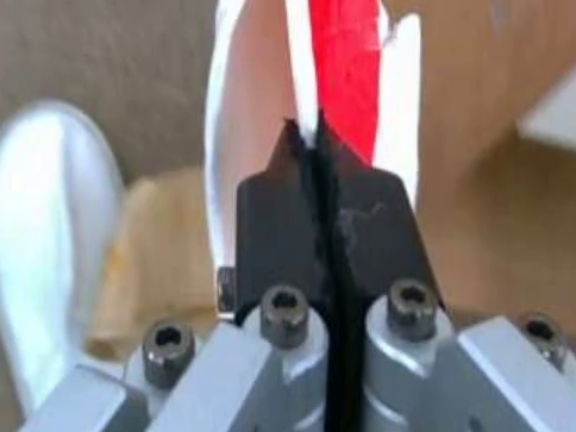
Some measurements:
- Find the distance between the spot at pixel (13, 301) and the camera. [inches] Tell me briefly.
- Maybe 16.9in.
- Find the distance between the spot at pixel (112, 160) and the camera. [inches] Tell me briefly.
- Maybe 18.9in.
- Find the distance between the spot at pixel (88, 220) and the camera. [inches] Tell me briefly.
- Maybe 17.8in.
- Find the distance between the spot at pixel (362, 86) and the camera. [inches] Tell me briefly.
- Maybe 5.8in.
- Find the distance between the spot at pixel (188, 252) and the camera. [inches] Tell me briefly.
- Maybe 16.3in.
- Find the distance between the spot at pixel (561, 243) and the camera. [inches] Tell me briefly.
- Maybe 19.3in.
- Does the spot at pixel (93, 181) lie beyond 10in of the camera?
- Yes
